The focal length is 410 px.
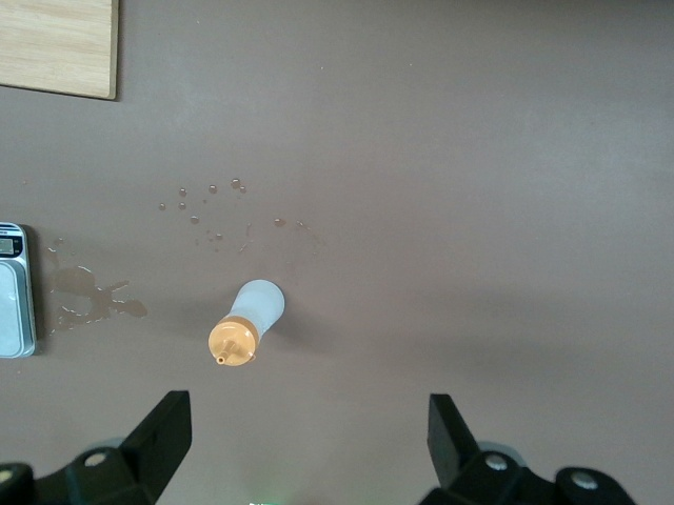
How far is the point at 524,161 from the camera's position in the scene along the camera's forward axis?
567 millimetres

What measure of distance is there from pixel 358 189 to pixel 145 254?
12.89 inches

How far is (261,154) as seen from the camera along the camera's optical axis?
0.57 m

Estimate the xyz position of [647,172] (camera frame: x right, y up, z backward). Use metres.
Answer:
(0.432, 0.116, -0.567)

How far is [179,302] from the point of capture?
0.61 metres

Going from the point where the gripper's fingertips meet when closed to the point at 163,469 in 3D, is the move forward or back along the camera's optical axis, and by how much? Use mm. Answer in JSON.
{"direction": "back", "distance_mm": 36}

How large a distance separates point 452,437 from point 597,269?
589 millimetres

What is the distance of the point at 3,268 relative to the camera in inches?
22.57

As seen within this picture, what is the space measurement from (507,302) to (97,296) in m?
0.62

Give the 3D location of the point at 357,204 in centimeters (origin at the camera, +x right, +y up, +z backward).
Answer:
(2.6, 7.1, -58.2)

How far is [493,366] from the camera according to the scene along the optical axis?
24.54 inches

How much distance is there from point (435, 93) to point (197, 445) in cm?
65.2

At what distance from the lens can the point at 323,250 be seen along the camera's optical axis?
59.6 cm

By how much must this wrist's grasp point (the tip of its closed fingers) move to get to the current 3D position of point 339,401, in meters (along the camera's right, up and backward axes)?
(0.011, -0.172, -0.476)

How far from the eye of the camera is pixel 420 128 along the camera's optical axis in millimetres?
562

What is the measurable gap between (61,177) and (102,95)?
0.446 feet

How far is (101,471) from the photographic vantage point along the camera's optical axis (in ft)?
0.33

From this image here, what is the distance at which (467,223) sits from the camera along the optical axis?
0.58m

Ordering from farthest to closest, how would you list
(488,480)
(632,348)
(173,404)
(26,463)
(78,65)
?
(26,463) → (632,348) → (78,65) → (173,404) → (488,480)

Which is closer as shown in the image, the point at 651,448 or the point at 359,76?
the point at 359,76

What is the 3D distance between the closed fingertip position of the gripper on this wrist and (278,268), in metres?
0.45

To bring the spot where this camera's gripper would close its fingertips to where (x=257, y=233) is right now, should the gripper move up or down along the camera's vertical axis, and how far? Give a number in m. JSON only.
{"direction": "up", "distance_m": 0.090}

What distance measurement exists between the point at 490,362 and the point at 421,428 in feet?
0.50

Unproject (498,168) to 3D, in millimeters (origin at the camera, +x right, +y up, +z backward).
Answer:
(223, 120, -570)

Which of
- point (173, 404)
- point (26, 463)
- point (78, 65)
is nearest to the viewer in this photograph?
point (173, 404)

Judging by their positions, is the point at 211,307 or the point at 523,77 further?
the point at 211,307
